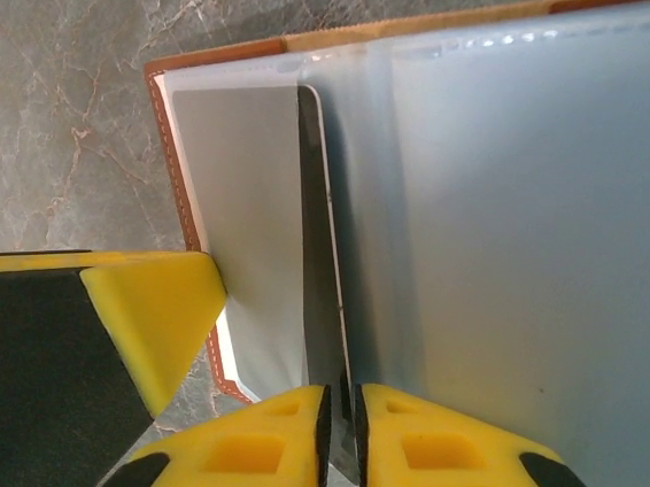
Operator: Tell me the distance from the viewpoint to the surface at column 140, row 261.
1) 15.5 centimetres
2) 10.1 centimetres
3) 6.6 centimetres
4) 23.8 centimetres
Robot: 2
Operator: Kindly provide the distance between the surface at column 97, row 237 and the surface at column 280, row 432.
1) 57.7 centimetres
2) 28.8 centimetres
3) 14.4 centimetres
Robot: 3
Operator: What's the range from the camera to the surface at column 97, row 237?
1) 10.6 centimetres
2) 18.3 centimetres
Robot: 2
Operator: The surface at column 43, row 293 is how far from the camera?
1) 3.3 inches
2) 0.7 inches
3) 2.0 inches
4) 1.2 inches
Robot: 1
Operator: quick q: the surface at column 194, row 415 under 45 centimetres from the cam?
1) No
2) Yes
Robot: 2
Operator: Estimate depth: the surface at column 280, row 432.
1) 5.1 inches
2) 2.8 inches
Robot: 2
